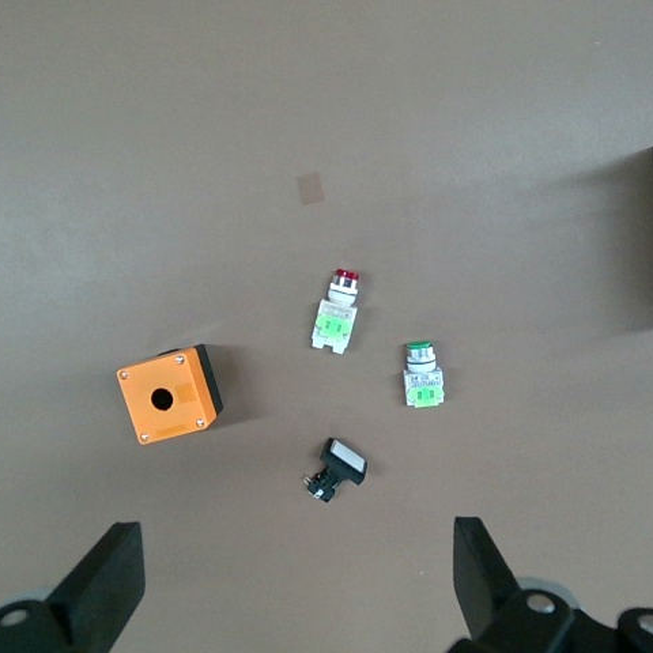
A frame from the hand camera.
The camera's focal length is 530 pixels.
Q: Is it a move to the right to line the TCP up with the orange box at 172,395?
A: no
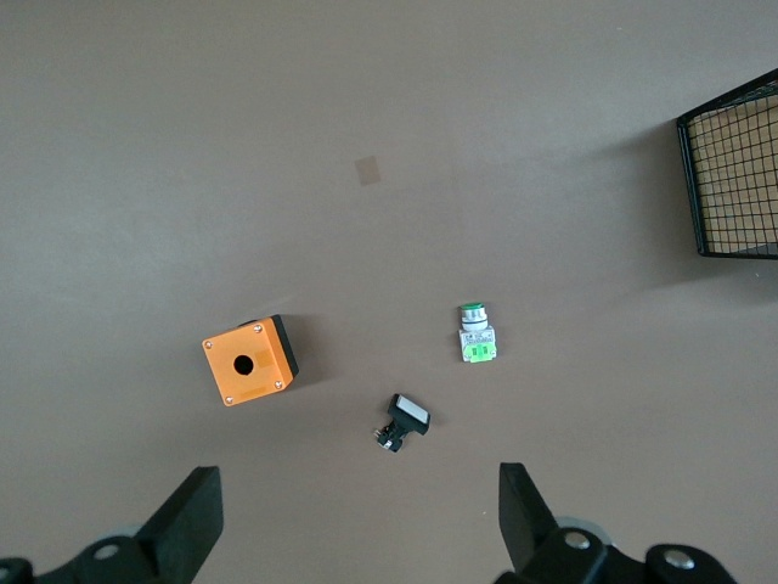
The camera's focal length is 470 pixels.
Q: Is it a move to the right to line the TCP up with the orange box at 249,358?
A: no
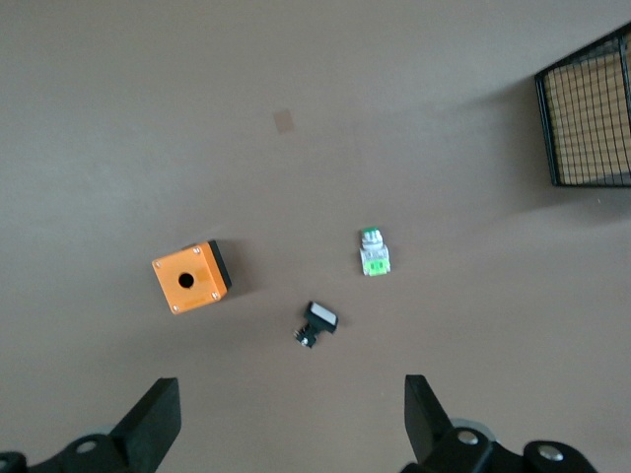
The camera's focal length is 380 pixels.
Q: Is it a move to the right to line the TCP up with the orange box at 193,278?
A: no
